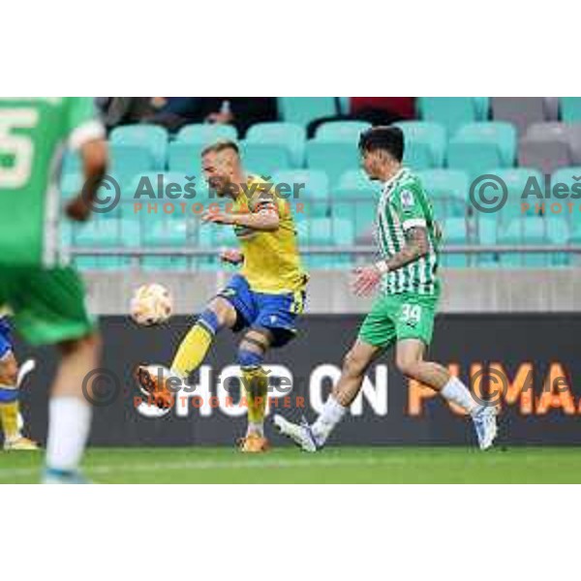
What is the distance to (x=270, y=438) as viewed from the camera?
41.1 ft

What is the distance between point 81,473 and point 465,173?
3.84 m

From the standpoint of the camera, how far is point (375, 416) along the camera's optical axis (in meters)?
12.6

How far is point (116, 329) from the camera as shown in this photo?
12.6m

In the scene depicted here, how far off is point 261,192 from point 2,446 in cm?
175

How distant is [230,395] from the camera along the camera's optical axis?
12562mm

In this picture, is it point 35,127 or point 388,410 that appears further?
point 388,410

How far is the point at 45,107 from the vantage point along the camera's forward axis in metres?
8.29

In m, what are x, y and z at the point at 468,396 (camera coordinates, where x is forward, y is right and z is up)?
(11.76, 0.81, -0.48)

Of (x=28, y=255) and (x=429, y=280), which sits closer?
(x=28, y=255)

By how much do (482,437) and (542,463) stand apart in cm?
39

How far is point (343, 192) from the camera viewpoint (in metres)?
13.7

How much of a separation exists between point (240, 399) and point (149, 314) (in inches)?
25.2

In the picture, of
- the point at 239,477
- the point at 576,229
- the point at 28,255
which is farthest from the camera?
the point at 576,229

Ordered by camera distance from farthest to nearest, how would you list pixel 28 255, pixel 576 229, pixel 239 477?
pixel 576 229 > pixel 239 477 > pixel 28 255

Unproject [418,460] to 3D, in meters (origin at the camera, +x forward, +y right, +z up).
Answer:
(11.87, 0.59, -0.78)

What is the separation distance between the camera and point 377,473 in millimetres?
11406

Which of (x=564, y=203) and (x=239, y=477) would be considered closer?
(x=239, y=477)

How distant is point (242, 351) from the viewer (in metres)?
12.2

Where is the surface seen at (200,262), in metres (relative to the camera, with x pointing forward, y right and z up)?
(13.09, -0.45, 0.14)

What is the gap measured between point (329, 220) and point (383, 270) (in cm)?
246

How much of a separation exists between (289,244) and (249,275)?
0.84ft

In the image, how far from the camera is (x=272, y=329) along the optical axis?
40.1 feet
